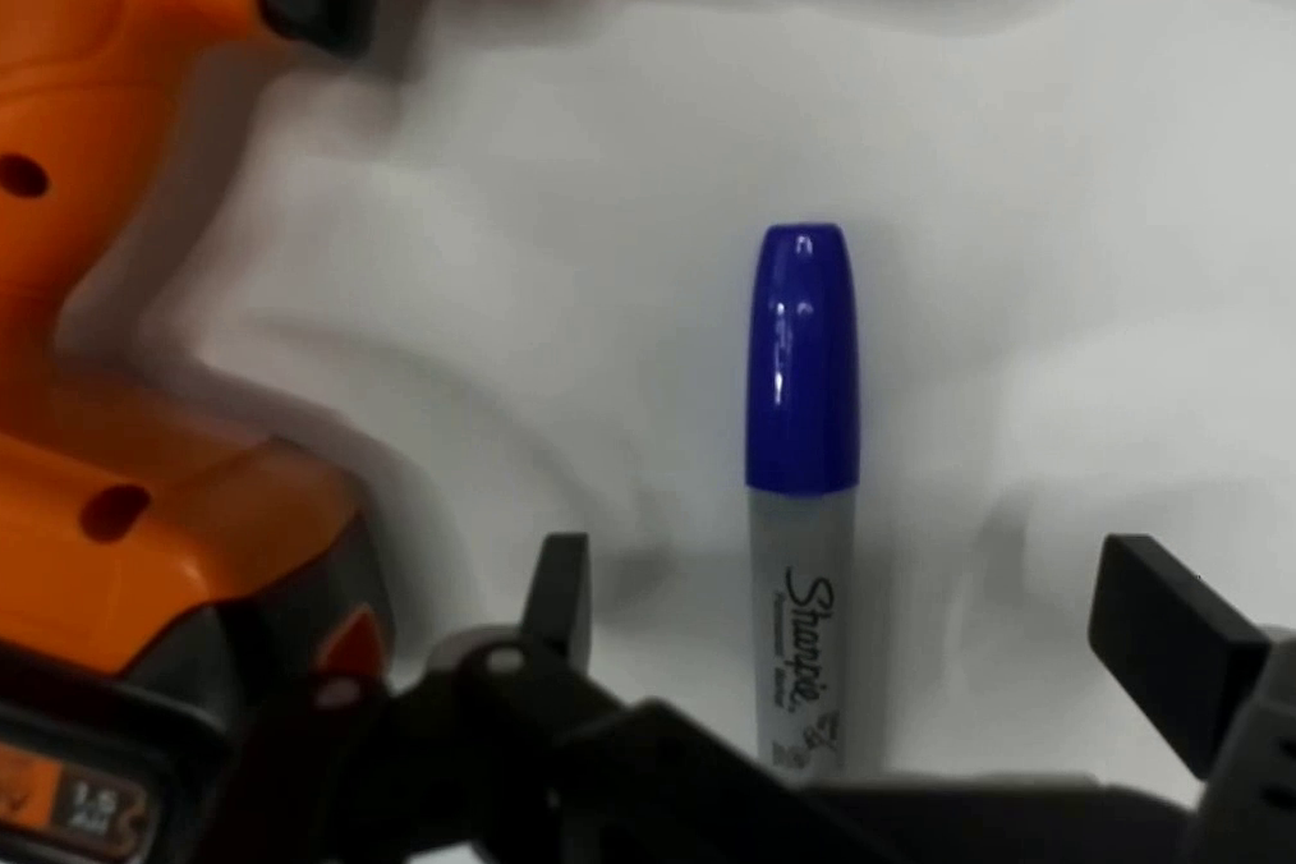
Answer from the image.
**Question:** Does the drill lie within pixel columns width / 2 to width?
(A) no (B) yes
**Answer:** (A)

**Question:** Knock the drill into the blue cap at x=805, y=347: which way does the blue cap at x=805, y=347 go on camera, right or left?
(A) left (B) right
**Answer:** (B)

